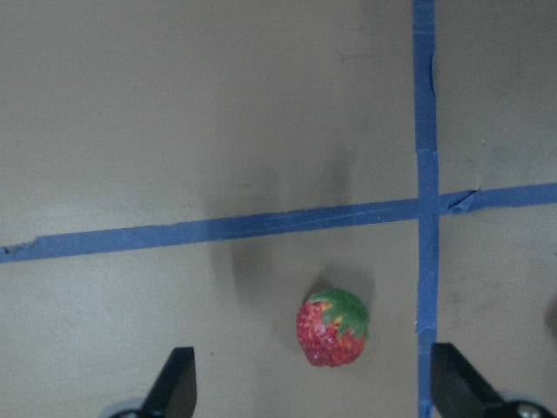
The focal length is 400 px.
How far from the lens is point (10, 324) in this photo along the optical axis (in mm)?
176

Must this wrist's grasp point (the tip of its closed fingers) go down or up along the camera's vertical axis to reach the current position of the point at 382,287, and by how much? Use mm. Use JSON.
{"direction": "up", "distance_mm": 21}

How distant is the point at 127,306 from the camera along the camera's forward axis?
18.1 centimetres

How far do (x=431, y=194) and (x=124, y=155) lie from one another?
138 millimetres

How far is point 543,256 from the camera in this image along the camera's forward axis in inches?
7.89

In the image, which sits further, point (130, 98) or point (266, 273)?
point (266, 273)

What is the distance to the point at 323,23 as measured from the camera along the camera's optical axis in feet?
0.551

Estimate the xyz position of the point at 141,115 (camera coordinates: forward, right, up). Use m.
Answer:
(0.167, -0.057, 0.039)

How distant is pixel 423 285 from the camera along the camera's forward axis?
0.643 ft

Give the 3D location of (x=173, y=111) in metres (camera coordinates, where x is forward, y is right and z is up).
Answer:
(0.168, -0.044, 0.041)

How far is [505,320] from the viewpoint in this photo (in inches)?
8.06

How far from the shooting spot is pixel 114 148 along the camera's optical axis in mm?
168

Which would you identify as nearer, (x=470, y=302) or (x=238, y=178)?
(x=238, y=178)

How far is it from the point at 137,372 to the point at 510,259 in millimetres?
187

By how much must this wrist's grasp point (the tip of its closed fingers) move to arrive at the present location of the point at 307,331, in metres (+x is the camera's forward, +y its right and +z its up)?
(0.011, 0.000, 0.007)

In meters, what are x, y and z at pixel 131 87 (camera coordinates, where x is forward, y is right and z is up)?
(0.164, -0.060, 0.050)

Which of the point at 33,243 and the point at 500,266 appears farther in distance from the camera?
the point at 500,266

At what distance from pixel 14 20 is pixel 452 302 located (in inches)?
8.93

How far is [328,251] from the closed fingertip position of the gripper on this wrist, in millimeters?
48

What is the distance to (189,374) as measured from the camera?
13.8cm

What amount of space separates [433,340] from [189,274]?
0.125 m

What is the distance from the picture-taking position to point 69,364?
18.3cm

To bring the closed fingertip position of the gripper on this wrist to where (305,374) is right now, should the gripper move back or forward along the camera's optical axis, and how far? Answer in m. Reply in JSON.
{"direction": "forward", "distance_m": 0.038}

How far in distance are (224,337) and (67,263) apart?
7.7 centimetres
